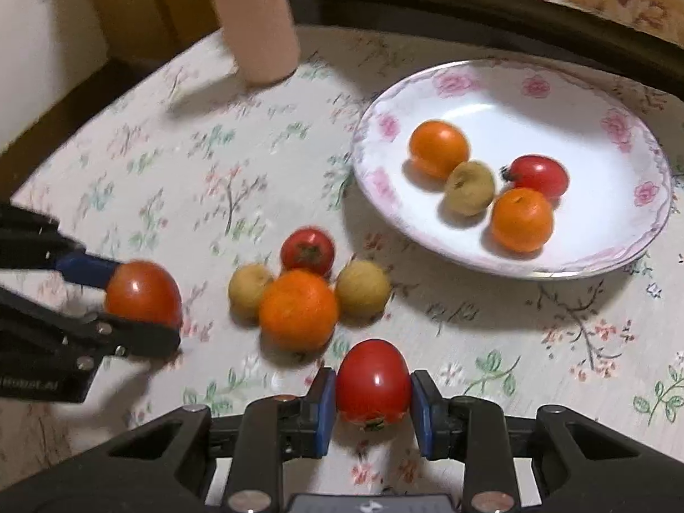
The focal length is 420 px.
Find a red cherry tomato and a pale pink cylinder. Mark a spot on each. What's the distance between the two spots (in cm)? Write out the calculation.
Red cherry tomato: at (373, 387), depth ≈ 13.0 cm
Pale pink cylinder: at (244, 9), depth ≈ 25.8 cm
Difference in the image plane ≈ 26.4 cm
Depth difference = 25.8 − 13.0 = 12.8 cm
Straight-line distance = √(difference in the image plane² + depth difference²) = √(26.4² + 12.8²) = 29.3 cm
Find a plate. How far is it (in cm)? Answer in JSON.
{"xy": [512, 109], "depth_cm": 25.2}
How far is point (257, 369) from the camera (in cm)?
18.9
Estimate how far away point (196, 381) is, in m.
0.189
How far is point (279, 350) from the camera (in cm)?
19.3
